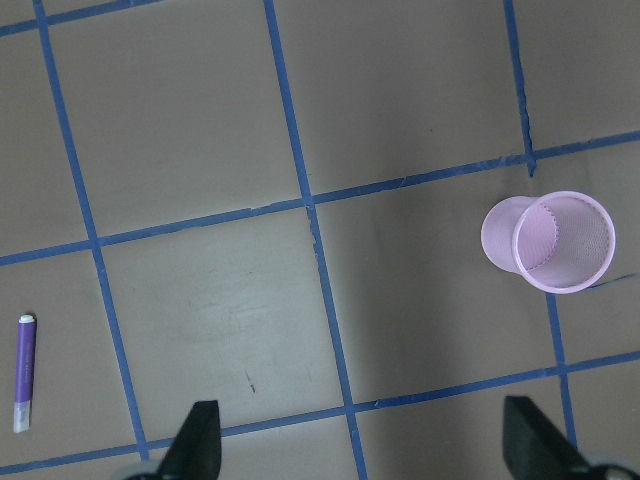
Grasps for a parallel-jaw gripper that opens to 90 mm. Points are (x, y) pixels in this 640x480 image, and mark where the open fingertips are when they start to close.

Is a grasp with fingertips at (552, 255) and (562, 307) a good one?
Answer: Yes

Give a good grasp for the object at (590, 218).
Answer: [[543, 178], [547, 213]]

